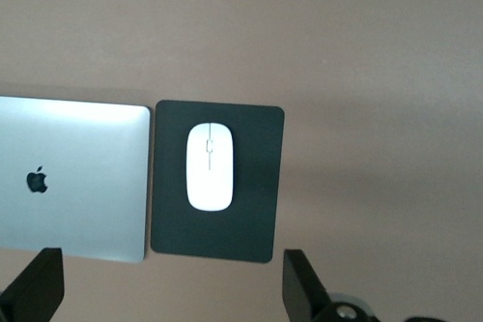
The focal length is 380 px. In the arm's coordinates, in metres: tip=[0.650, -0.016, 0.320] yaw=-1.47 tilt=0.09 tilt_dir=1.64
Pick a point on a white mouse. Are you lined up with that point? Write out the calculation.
White mouse: at (209, 142)
Spot straight below the gripper: (211, 155)
Gap right in the image ≈ -0.002 m
Gap up in the image ≈ 0.015 m
Image right, in the arm's axes = (cos(yaw), sin(yaw)) = (cos(-1.47), sin(-1.47)) = (0.101, -0.995)
Image up, in the arm's axes = (-sin(yaw), cos(yaw)) = (0.995, 0.101)
Move = gap right × image right + gap up × image up = -0.002 × (0.101, -0.995) + 0.015 × (0.995, 0.101) = (0.015, 0.004) m
Target = tip + move = (0.650, -0.016) + (0.015, 0.004) = (0.665, -0.012) m
Distance to move = √(0.015² + 0.004²) = 0.016 m
Lined up (within 0.02 m)? 0.016 < 0.02, so yes
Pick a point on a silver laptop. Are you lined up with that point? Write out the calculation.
Silver laptop: at (35, 173)
Spot straight below the gripper: (211, 155)
Gap right in the image ≈ -0.237 m
Gap up in the image ≈ -0.025 m
Image right, in the arm's axes = (cos(yaw), sin(yaw)) = (cos(-1.47), sin(-1.47)) = (0.101, -0.995)
Image up, in the arm's axes = (-sin(yaw), cos(yaw)) = (0.995, 0.101)
Move = gap right × image right + gap up × image up = -0.237 × (0.101, -0.995) + (-0.025) × (0.995, 0.101) = (-0.049, 0.233) m
Target = tip + move = (0.650, -0.016) + (-0.049, 0.233) = (0.601, 0.217) m
Distance to move = √((-0.049)² + 0.233²) = 0.238 m
Lined up (within 0.02 m)? 0.238 ≥ 0.02, so no
